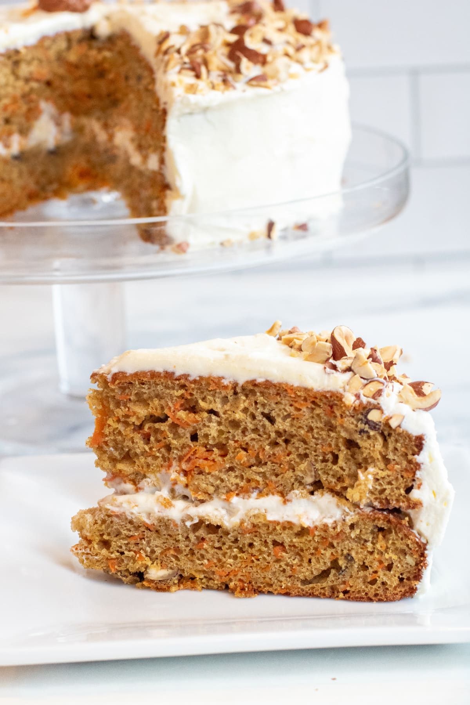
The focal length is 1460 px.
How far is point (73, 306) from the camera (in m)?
0.624
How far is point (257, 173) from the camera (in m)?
0.544
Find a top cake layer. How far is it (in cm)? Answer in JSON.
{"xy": [306, 372], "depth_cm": 41.6}
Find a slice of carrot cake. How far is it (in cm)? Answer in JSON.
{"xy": [266, 469], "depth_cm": 42.9}
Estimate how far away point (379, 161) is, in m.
0.626
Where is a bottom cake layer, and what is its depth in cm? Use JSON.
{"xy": [258, 554], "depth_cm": 43.5}
